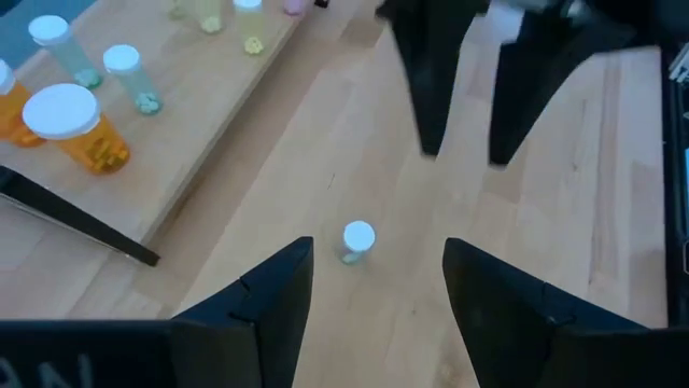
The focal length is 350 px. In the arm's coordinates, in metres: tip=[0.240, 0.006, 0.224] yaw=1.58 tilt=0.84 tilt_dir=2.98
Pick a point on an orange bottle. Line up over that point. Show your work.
Orange bottle: at (15, 95)
Going straight down, the gripper lands at: (312, 335)
Error right in the image: about -0.241 m
Error up in the image: about 0.156 m
Image right, in the arm's axes = (cos(yaw), sin(yaw)) = (cos(1.58), sin(1.58)) = (-0.009, 1.000)
Image up, in the arm's axes = (-sin(yaw), cos(yaw)) = (-1.000, -0.009)
Move = error right * image right + error up * image up = -0.241 * (-0.009, 1.000) + 0.156 * (-1.000, -0.009) = (-0.154, -0.242) m
Goal = tip + move = (0.240, 0.006) + (-0.154, -0.242) = (0.086, -0.236) m
Distance to move = sqrt((-0.154)^2 + (-0.242)^2) = 0.287 m
Lined up before the move (within 0.02 m)? 0.287 >= 0.02, so no
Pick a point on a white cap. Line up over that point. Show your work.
White cap: at (60, 109)
Going straight down, the gripper lands at: (312, 335)
Error right in the image: about -0.196 m
Error up in the image: about 0.136 m
Image right, in the arm's axes = (cos(yaw), sin(yaw)) = (cos(1.58), sin(1.58)) = (-0.009, 1.000)
Image up, in the arm's axes = (-sin(yaw), cos(yaw)) = (-1.000, -0.009)
Move = error right * image right + error up * image up = -0.196 * (-0.009, 1.000) + 0.136 * (-1.000, -0.009) = (-0.134, -0.197) m
Goal = tip + move = (0.240, 0.006) + (-0.134, -0.197) = (0.106, -0.191) m
Distance to move = sqrt((-0.134)^2 + (-0.197)^2) = 0.238 m
Lined up before the move (within 0.02 m)? 0.238 >= 0.02, so no
